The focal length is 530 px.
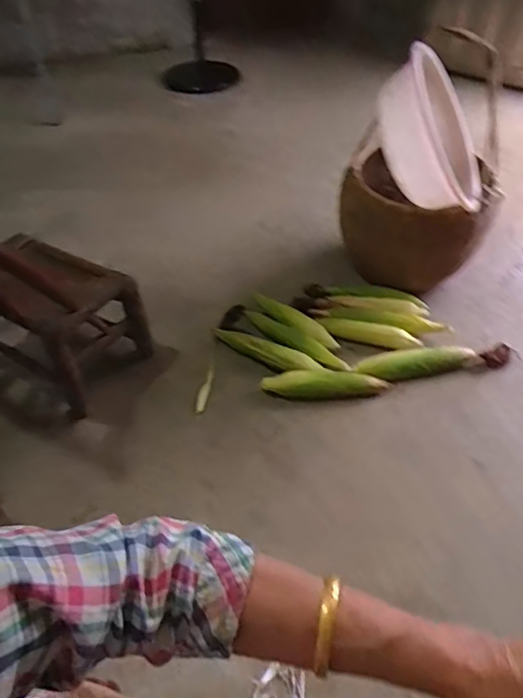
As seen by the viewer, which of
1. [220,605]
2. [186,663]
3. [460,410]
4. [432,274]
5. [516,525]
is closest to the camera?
[220,605]

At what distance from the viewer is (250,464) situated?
45.86 inches

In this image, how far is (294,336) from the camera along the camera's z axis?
1.311 metres

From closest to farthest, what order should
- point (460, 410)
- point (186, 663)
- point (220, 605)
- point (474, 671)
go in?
point (474, 671)
point (220, 605)
point (186, 663)
point (460, 410)

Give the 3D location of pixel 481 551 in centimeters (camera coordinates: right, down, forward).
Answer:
(42.4, 38.9, 103.0)

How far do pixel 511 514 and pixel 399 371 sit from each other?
1.254 ft

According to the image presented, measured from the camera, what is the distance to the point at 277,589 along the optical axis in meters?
0.327

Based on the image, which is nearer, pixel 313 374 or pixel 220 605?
pixel 220 605

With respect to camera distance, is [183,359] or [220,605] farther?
[183,359]

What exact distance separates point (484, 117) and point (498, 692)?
117.4 cm

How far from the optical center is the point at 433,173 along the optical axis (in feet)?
3.465

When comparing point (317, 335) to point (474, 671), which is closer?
point (474, 671)

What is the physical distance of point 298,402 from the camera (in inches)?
48.71

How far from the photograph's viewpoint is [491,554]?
3.346 feet

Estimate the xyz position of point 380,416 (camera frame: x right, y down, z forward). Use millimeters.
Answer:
(272, 154, 1225)

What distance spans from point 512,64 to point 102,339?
6.663 ft

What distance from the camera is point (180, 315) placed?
1.606 m

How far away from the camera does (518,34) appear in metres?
2.162

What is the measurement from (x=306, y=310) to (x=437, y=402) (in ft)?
1.353

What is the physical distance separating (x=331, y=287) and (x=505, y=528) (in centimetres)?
73.1

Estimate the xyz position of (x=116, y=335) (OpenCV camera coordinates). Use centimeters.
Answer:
(-35.6, -3.4, 130.9)

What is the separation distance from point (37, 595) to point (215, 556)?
110mm

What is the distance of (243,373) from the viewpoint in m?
1.272
